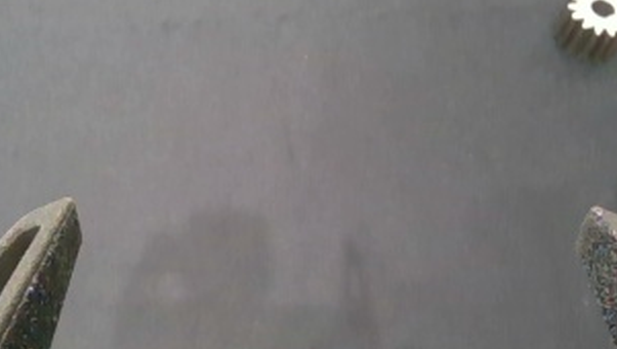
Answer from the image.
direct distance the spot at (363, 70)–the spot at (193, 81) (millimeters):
104
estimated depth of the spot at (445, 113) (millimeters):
406
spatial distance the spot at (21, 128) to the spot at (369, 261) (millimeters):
212
